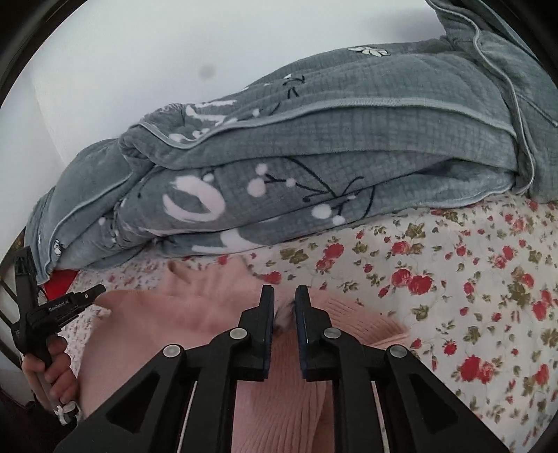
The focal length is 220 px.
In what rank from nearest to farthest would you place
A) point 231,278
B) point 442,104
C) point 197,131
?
1. point 442,104
2. point 231,278
3. point 197,131

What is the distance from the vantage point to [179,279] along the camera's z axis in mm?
257

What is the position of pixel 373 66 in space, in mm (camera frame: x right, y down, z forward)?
(114, -215, 188)

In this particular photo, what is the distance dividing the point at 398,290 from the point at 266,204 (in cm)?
16.7

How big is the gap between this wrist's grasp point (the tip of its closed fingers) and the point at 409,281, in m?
0.116

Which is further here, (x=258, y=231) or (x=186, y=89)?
(x=186, y=89)

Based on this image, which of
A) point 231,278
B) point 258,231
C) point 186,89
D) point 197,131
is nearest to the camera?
point 231,278

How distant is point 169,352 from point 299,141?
208 mm

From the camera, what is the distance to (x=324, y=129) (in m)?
0.191

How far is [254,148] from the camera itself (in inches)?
8.78

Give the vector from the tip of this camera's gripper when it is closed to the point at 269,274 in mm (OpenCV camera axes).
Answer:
(-17, 5, 110)

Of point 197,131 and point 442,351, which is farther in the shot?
point 197,131

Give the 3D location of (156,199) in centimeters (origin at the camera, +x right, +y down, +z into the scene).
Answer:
(-18.2, -5.4, 26.7)

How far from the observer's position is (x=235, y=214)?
0.843 ft

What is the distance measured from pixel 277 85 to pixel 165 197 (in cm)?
24.2

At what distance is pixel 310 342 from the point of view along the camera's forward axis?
2.98 inches

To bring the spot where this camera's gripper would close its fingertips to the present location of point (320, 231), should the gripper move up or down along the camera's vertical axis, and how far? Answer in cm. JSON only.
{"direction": "up", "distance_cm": 4.3}

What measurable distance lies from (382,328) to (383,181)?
154mm

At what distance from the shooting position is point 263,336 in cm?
7.9

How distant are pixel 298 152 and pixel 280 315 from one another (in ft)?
0.528

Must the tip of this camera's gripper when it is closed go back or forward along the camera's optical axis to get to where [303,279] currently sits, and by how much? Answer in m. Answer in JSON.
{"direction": "forward", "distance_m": 0.088}

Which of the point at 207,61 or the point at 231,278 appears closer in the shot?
the point at 231,278

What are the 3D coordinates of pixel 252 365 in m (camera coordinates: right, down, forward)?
(-0.011, 0.046, 0.066)

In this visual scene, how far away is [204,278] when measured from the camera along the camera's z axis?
0.256m

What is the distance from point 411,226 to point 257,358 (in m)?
0.206

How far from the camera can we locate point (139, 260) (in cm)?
38.8

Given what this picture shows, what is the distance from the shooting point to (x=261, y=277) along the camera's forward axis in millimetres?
239
